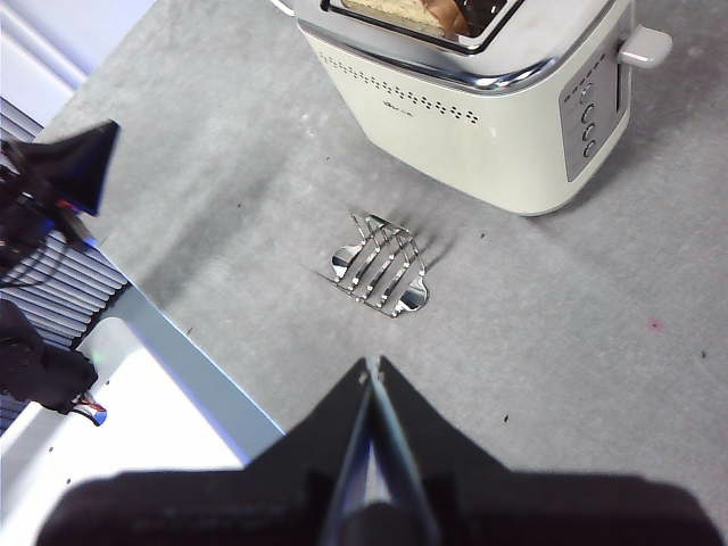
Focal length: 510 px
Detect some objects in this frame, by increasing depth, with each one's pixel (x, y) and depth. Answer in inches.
cream toaster: [514, 106]; 12.8 in
metal toast rack: [385, 272]; 19.6 in

